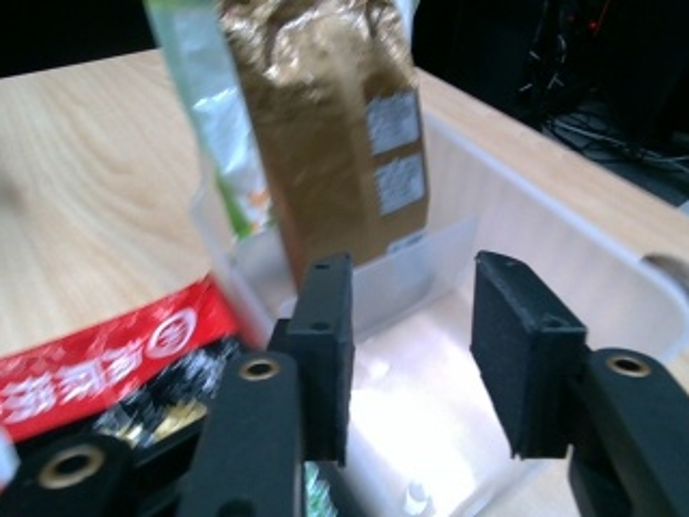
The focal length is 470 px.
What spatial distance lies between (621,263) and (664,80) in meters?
1.547

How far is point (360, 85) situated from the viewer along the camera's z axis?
0.720ft

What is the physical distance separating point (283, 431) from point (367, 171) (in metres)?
0.191

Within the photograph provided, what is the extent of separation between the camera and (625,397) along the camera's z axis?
2.34 inches

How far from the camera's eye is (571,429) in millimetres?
71

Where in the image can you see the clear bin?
[565,248]

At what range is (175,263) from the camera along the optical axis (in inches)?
12.33

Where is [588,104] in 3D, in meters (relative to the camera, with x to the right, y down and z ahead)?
(1.025, -0.646, 1.892)

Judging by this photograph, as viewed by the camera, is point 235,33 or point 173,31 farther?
point 173,31

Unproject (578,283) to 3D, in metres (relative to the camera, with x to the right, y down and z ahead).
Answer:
(0.119, 0.013, 0.231)

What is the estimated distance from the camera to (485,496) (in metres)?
0.210

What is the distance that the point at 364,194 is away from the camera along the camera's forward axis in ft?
0.785

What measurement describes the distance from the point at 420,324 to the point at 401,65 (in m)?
0.147

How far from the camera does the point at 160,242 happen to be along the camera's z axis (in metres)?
0.327

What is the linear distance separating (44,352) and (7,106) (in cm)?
32.5

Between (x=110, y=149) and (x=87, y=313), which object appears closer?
(x=87, y=313)

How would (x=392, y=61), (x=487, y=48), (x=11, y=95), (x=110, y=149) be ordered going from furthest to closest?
(x=487, y=48) → (x=11, y=95) → (x=110, y=149) → (x=392, y=61)

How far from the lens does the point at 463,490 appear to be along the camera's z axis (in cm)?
21.7
